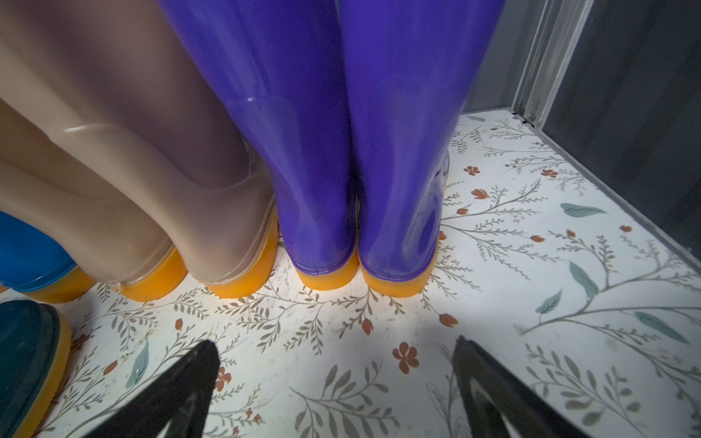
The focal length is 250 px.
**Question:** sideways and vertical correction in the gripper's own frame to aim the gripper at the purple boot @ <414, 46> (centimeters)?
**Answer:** The gripper should go 2.3 centimeters right and 9.7 centimeters up.

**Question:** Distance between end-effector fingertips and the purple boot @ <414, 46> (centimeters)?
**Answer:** I'd put it at 10.4 centimeters.

